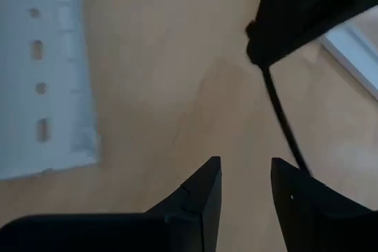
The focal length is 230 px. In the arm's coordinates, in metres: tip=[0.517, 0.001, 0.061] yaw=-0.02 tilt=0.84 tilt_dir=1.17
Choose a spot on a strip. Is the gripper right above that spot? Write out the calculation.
Strip: pixel (283, 119)
Spot straight below the gripper: (207, 183)
Gap right in the picture ~ 0.064 m
Gap up in the picture ~ 0.056 m
Picture right, in the arm's axes = (cos(yaw), sin(yaw)) = (cos(-0.02), sin(-0.02)) = (1.000, -0.020)
Picture up, in the arm's axes = (-sin(yaw), cos(yaw)) = (0.020, 1.000)
Move = gap right * picture right + gap up * picture up = 0.064 * (1.000, -0.020) + 0.056 * (0.020, 1.000) = (0.065, 0.055) m
Goal = tip + move = (0.517, 0.001) + (0.065, 0.055) = (0.582, 0.056) m
Length of the move = sqrt(0.065**2 + 0.055**2) = 0.085 m
Lined up (within 0.02 m)? 0.085 >= 0.02, so no
